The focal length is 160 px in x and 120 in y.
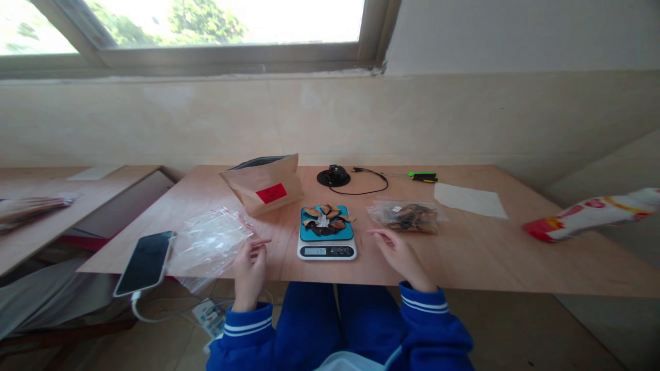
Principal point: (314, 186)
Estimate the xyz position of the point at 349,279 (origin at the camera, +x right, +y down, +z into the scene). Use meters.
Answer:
(0.072, 0.255, 0.341)

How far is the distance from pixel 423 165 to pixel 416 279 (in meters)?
0.608

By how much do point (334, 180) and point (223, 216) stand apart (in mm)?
379

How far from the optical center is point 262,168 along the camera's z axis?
0.343 m

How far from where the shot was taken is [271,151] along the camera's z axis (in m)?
0.648

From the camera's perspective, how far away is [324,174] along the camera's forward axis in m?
0.616

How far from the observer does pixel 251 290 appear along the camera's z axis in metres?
0.269

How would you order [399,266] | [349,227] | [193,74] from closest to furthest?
[399,266]
[349,227]
[193,74]

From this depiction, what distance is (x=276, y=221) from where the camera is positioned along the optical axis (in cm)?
46.5

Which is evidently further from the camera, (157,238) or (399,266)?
(157,238)

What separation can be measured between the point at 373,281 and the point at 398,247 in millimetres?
120

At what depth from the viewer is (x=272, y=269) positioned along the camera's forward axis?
1.178ft

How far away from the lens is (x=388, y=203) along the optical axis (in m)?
0.473

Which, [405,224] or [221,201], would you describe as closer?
[405,224]

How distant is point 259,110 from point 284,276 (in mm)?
592

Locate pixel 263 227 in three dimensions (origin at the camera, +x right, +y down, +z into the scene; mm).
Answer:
(-140, 147, 451)

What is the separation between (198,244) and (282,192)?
25.6 cm

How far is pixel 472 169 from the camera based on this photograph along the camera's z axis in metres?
0.672

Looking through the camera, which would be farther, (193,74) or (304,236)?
(193,74)

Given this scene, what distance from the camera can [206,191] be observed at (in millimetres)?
570

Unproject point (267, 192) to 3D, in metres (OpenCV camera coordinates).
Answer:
(-0.116, 0.018, 0.398)

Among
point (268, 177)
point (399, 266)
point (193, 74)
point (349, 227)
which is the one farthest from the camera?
point (193, 74)

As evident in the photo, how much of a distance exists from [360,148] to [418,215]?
1.246ft
